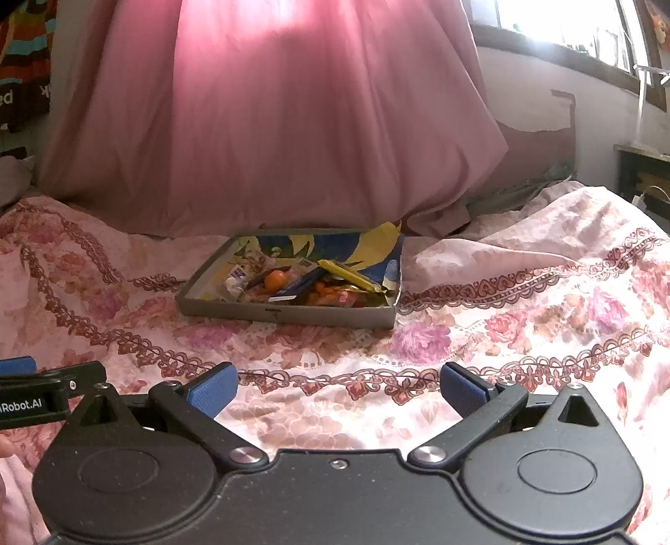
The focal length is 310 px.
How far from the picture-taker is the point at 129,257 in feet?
2.034

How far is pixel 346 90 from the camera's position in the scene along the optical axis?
584mm

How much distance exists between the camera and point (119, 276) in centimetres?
56.3

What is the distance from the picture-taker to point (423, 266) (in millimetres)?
463

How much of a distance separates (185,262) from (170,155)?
15.77 inches

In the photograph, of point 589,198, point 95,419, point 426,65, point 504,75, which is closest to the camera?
point 95,419

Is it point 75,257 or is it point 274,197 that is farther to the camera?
point 274,197

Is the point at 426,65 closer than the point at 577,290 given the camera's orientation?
No

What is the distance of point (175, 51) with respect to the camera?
0.583 metres

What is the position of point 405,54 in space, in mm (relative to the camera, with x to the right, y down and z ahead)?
(150, -529, 550)

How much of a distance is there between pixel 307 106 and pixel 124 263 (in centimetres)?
58.8

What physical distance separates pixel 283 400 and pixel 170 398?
24.7 centimetres

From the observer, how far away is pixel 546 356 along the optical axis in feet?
1.041

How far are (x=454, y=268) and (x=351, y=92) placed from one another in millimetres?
436

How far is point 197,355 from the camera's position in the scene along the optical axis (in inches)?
15.13

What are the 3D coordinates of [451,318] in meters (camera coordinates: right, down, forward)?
(0.156, 0.041, 0.411)

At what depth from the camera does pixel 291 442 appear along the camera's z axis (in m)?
0.264
